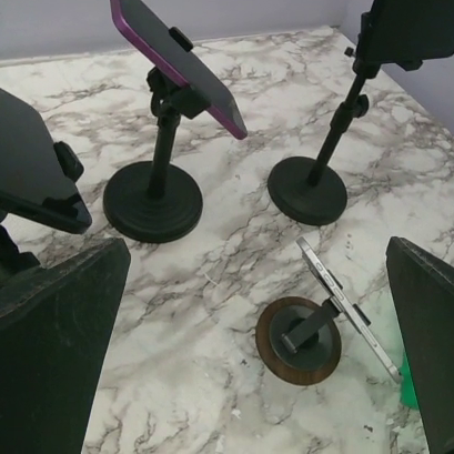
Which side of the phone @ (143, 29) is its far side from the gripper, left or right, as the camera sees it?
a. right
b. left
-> b.
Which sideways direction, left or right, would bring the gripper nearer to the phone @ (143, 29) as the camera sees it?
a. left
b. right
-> a.
